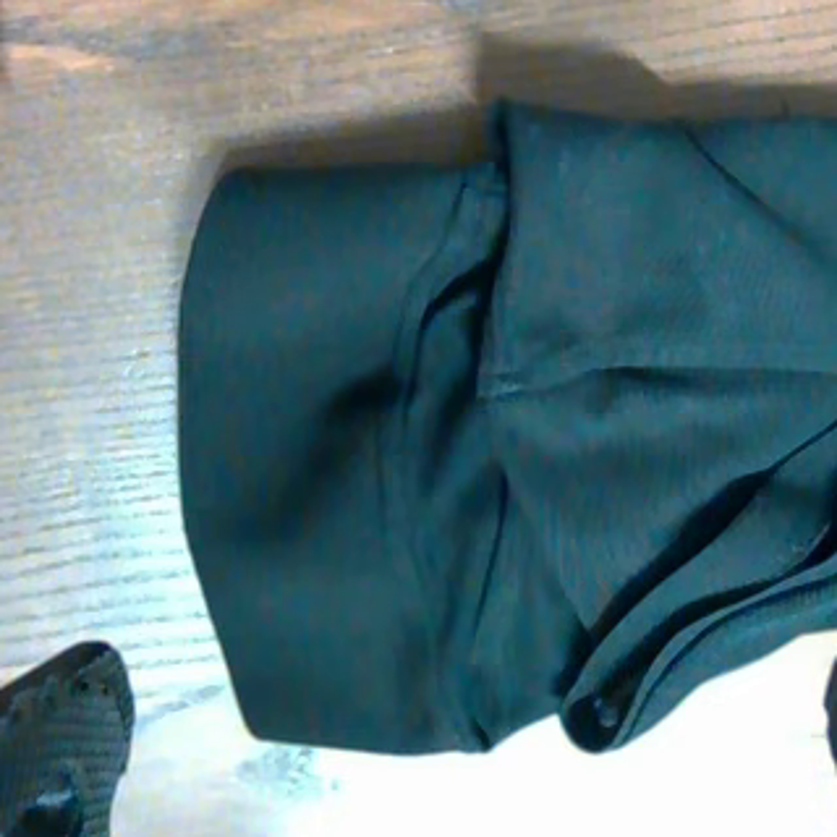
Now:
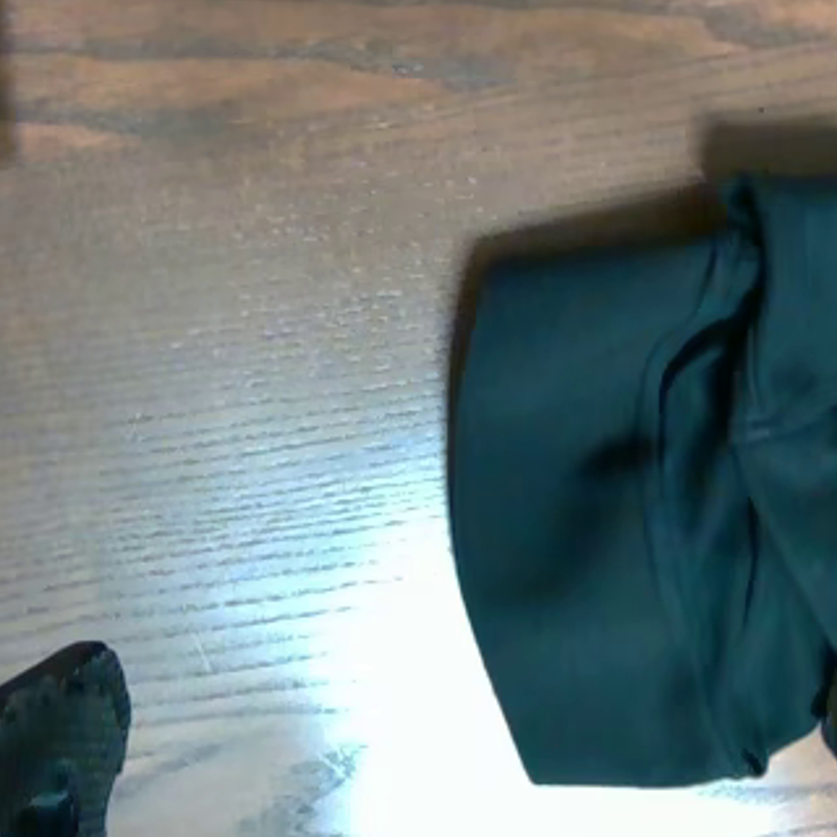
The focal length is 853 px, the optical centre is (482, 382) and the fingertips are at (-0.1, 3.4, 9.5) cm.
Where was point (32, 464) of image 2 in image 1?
[27, 400]
